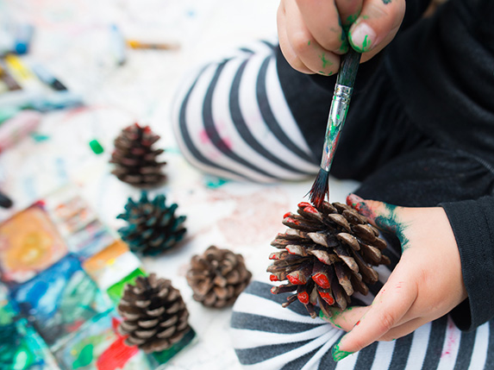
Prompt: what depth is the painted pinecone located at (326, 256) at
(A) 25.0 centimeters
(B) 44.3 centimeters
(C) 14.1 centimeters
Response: A

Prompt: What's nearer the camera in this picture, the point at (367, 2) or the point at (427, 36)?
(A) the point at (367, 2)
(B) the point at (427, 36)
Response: A

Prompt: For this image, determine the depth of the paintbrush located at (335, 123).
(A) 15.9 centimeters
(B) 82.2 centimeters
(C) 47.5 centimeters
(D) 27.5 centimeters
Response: D

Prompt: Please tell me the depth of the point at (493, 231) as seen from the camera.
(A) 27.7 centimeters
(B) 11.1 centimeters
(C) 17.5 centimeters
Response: A

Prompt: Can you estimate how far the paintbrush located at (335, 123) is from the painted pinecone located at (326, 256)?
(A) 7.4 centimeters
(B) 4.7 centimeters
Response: A

